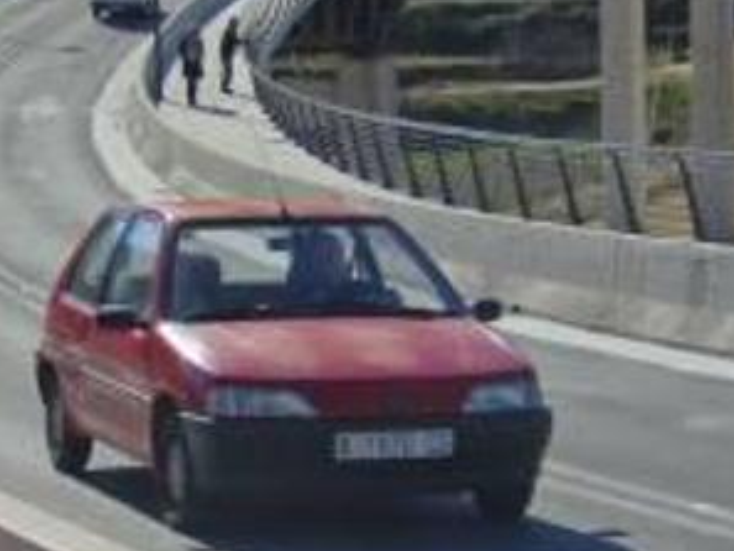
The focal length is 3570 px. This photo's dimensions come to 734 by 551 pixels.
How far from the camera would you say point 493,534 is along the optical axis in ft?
52.1

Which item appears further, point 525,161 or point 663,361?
point 525,161

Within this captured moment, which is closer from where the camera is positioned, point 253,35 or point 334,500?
point 334,500

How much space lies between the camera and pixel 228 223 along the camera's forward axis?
1691 centimetres

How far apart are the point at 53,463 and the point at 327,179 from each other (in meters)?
20.1

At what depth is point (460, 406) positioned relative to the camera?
15.5m

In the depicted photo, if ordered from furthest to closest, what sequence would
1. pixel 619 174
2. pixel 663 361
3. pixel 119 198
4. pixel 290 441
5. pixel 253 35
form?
pixel 253 35 > pixel 119 198 > pixel 619 174 > pixel 663 361 > pixel 290 441

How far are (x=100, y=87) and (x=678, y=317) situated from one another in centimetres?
4732

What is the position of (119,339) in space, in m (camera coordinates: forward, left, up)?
(16.85, 1.17, -0.30)

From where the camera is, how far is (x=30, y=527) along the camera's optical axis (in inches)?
361

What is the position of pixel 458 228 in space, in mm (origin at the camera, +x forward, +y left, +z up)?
(31733, -809, 416)

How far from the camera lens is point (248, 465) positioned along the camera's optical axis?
1546 centimetres

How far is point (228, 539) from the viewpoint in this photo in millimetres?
15852

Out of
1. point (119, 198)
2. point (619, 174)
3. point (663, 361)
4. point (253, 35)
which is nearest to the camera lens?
point (663, 361)

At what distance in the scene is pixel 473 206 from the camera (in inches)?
1525

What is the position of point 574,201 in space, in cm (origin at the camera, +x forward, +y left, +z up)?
(3511, -203, 73)

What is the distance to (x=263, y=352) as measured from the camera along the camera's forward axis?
1579 cm

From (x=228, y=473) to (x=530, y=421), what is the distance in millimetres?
1337

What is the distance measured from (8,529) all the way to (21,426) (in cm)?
1321

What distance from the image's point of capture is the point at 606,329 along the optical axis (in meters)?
27.4

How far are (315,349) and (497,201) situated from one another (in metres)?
24.5

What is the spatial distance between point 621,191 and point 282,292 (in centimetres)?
1729

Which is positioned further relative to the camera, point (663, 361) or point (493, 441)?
point (663, 361)
